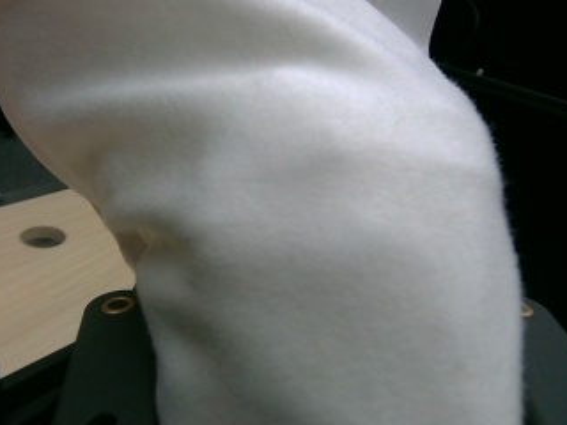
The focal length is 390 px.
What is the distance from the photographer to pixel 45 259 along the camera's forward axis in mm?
411

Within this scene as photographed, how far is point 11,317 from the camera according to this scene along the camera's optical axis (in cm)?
33.1

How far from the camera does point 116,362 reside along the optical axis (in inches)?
2.56

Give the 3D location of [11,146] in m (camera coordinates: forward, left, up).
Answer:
(2.150, 1.607, 0.393)

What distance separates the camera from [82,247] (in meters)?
0.451

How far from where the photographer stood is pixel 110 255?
452 millimetres

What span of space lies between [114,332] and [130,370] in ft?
0.039

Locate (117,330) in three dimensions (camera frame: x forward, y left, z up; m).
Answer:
(0.073, 0.032, -0.023)

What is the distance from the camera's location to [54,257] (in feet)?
1.371

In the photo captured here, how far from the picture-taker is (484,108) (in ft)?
3.652

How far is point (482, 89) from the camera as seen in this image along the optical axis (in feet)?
3.536

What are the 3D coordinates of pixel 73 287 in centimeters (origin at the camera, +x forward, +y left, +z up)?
(38.9, 22.1, -7.9)

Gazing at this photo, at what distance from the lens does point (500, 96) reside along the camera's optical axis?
1.067 m
